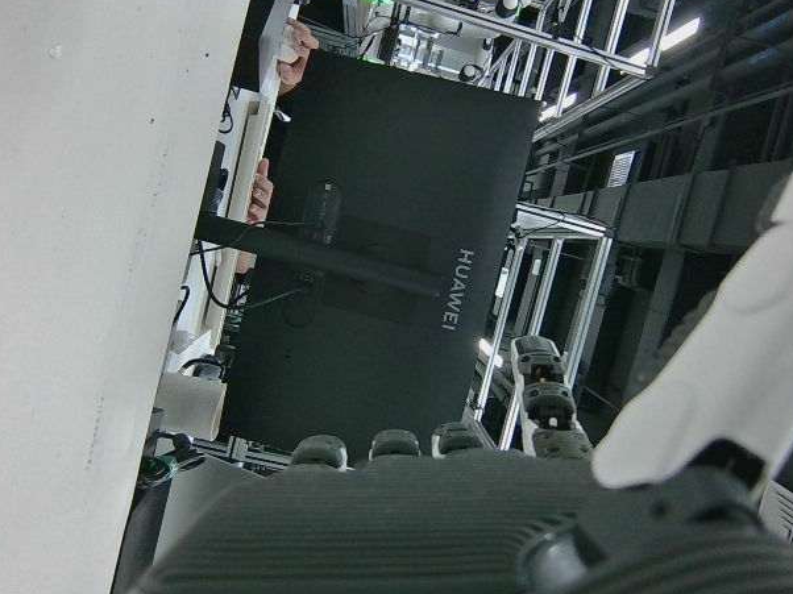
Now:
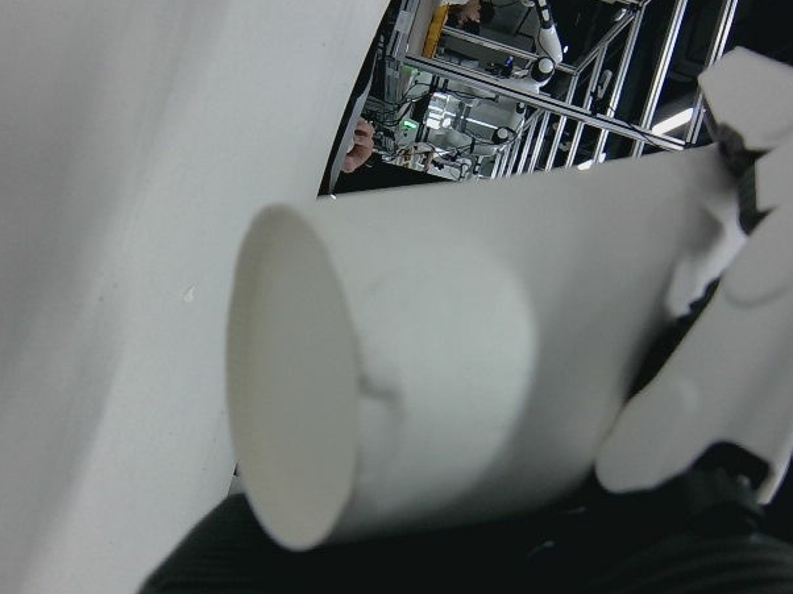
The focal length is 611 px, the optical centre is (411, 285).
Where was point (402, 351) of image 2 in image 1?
out of view
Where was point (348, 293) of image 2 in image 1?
out of view
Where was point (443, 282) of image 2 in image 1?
out of view
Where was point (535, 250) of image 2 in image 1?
out of view
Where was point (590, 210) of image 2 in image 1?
out of view
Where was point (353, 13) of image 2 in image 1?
out of view
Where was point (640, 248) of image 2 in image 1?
out of view
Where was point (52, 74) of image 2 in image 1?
out of view
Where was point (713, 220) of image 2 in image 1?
out of view
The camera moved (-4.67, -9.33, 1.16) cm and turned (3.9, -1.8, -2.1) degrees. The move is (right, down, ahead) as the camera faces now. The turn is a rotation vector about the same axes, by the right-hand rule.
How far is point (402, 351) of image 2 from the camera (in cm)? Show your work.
Same point in image 1: out of view, so can't triangulate
Estimated depth ≈ 10.4 cm
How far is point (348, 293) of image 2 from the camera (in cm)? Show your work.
Same point in image 1: out of view, so can't triangulate
Estimated depth ≈ 10.5 cm
